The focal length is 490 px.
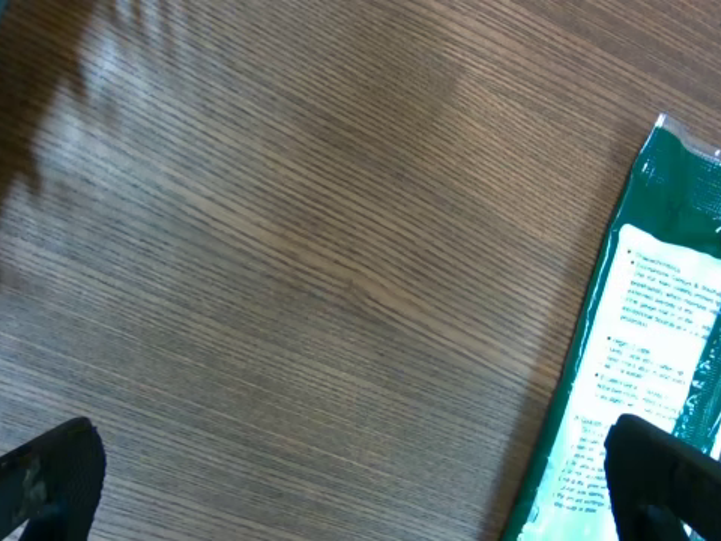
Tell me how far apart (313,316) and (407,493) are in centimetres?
8.3

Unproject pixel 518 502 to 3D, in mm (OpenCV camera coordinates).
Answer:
(66, 96, 201)

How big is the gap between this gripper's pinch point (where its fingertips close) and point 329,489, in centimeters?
11.2

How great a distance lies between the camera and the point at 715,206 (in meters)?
0.205

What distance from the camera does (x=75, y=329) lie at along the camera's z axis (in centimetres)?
17.6

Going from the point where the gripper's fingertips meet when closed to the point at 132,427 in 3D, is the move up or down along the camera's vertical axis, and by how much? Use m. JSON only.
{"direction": "down", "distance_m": 0.025}

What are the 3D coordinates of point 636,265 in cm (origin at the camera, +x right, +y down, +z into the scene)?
(11.4, -0.2, 20.1)

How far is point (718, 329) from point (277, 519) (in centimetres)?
19.8

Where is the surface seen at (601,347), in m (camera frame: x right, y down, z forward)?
(0.100, 0.032, 0.202)

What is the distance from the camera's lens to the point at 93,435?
90mm

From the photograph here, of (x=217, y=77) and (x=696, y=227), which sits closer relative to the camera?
(x=217, y=77)

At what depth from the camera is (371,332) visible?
7.55 inches

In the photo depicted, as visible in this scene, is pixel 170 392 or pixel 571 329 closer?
pixel 170 392

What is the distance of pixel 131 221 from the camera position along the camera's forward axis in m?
0.177

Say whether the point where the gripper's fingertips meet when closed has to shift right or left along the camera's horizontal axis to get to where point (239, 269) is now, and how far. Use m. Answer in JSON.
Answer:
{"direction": "left", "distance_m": 0.044}

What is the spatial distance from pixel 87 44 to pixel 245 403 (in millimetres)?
142

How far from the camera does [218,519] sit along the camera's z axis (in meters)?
0.188

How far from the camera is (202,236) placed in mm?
181

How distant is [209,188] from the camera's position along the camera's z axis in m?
0.180

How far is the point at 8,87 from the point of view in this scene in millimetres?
168

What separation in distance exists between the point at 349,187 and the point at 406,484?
12.2cm

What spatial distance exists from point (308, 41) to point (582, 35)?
110 millimetres

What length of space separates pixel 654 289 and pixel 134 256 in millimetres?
206

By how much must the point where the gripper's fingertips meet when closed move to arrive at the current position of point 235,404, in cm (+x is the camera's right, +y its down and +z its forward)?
(-4.6, 1.7, 9.1)

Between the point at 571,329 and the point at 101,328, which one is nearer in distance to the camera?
the point at 101,328
